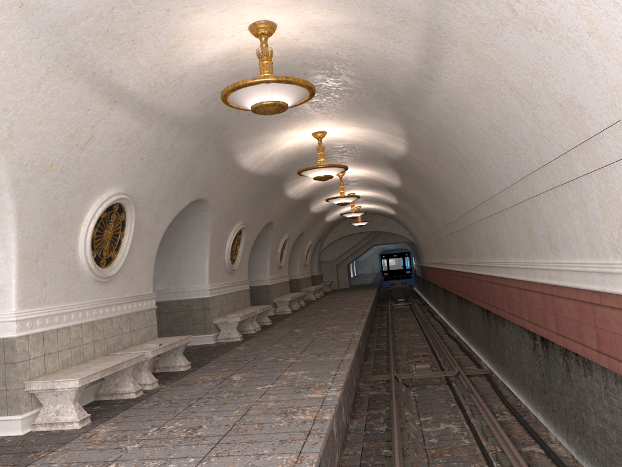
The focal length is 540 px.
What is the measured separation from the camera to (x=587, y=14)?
3229 mm

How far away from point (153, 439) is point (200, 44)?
4.02 m

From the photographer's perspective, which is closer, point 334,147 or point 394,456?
point 394,456

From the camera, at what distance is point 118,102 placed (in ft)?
19.5

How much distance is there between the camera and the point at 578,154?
4.42 meters

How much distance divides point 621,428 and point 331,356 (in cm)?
434

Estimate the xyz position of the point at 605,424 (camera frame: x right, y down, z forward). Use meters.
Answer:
(2.81, 1.82, 5.15)

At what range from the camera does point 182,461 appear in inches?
164

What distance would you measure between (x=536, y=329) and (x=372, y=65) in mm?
3934

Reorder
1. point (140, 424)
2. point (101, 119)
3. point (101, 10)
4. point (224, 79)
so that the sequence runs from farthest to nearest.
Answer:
1. point (224, 79)
2. point (101, 119)
3. point (140, 424)
4. point (101, 10)

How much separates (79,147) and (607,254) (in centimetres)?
529

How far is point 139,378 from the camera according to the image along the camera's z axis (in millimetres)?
7142

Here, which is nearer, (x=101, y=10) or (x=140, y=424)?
(x=101, y=10)

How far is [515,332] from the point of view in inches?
338

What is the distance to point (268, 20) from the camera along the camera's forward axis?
5641mm

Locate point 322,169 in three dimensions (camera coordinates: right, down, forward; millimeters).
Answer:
(224, -1198, 10169)

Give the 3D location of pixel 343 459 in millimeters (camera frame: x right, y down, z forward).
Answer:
(407, 2829, 6752)

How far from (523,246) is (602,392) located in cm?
235

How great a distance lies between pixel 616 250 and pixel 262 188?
9.41 metres

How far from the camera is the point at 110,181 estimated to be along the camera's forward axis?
6806mm

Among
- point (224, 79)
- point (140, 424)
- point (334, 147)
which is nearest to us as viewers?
point (140, 424)

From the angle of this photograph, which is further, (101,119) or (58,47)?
(101,119)

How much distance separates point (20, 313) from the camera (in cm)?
556
